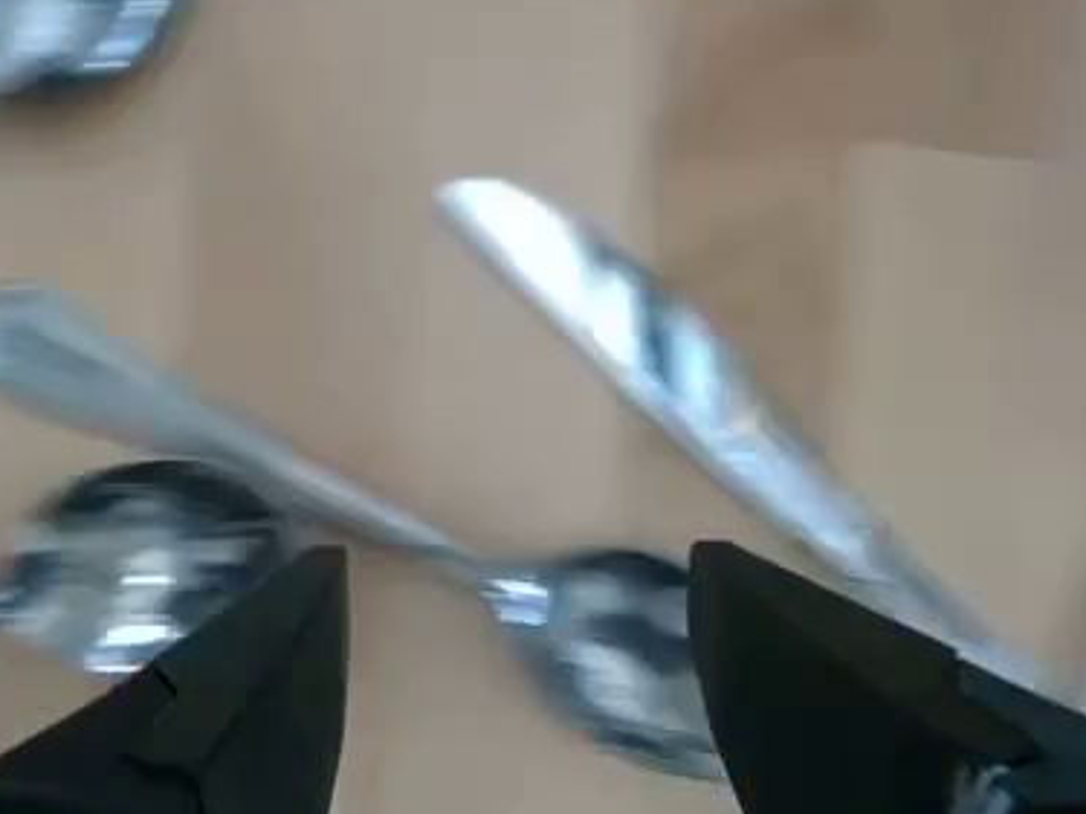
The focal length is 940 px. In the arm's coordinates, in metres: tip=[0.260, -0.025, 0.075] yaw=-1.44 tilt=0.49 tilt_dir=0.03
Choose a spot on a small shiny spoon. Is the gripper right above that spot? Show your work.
Small shiny spoon: at (589, 609)
Going straight down, the gripper lands at: (461, 582)
Offset right in the picture ≈ 0.027 m
Offset up in the picture ≈ -0.006 m
Picture right, in the arm's axes = (cos(yaw), sin(yaw)) = (cos(-1.44), sin(-1.44)) = (0.130, -0.991)
Picture up, in the arm's axes = (-sin(yaw), cos(yaw)) = (0.991, 0.130)
Move = offset right × picture right + offset up × picture up = 0.027 × (0.130, -0.991) + (-0.006) × (0.991, 0.130) = (-0.002, -0.028) m
Target = tip + move = (0.260, -0.025) + (-0.002, -0.028) = (0.258, -0.053) m
Length of the move = √((-0.002)² + (-0.028)²) = 0.028 m
Lined up (within 0.02 m)? 0.028 ≥ 0.02, so no
